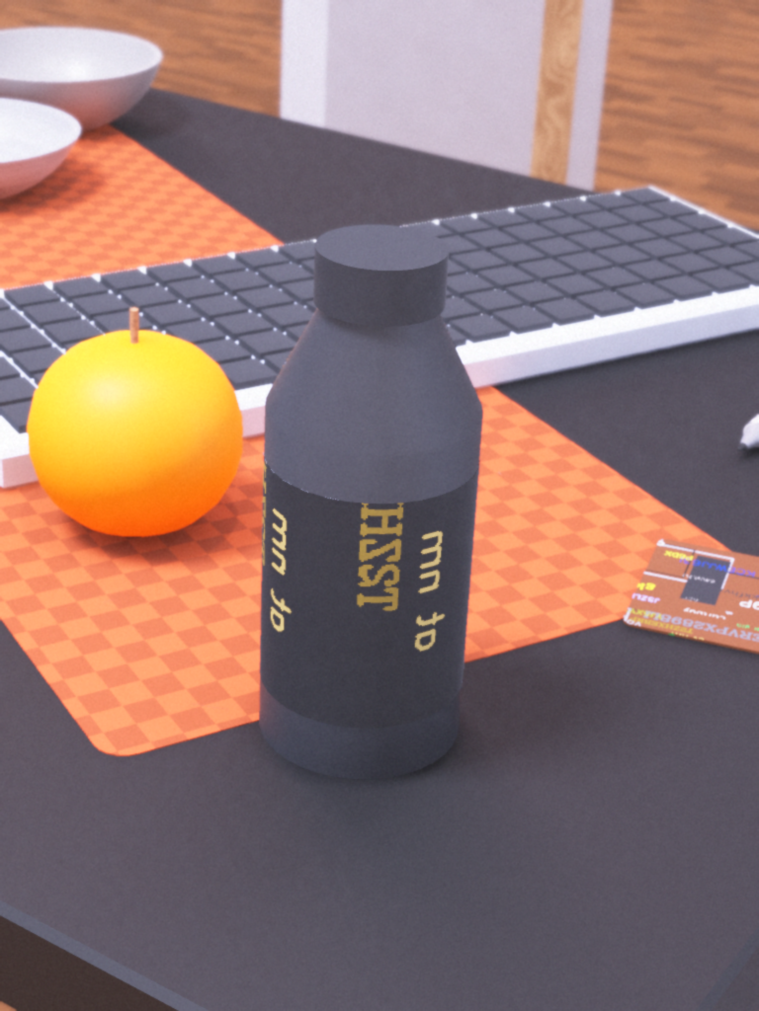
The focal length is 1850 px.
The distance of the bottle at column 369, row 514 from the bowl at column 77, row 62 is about 0.610 metres.
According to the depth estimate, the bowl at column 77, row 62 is 0.959 metres from the camera.
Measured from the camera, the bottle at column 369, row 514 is 0.416 metres away.
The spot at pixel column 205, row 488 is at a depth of 0.532 metres.
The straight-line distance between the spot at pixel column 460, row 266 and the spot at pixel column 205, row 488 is 0.229 metres.
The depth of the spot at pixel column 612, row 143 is 3.454 metres.
